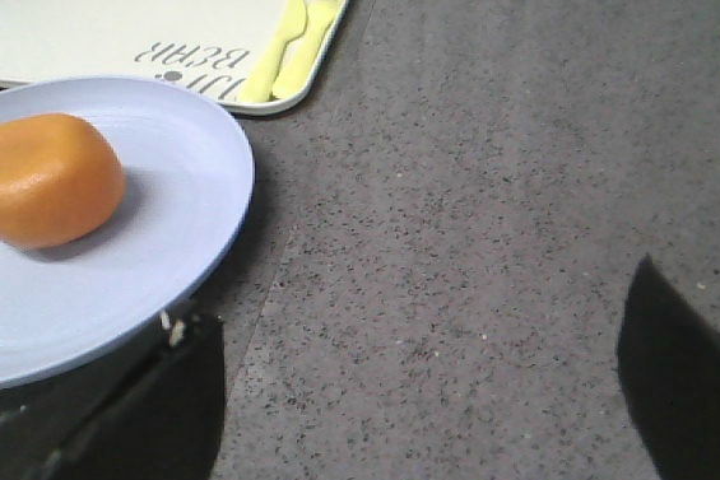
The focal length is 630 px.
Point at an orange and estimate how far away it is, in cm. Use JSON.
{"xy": [60, 169], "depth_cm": 31.7}
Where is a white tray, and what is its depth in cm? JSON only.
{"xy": [176, 8], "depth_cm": 54.8}
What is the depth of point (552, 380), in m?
0.297
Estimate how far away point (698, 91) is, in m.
0.468
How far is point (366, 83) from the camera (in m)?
0.472
